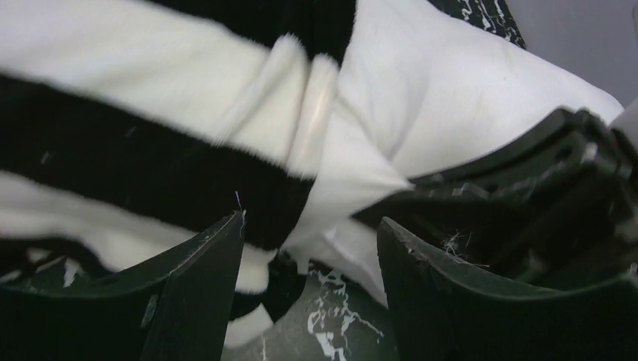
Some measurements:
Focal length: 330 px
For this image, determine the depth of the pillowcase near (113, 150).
16.2 centimetres

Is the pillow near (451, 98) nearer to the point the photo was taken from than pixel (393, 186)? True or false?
False

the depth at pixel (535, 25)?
56.7 centimetres

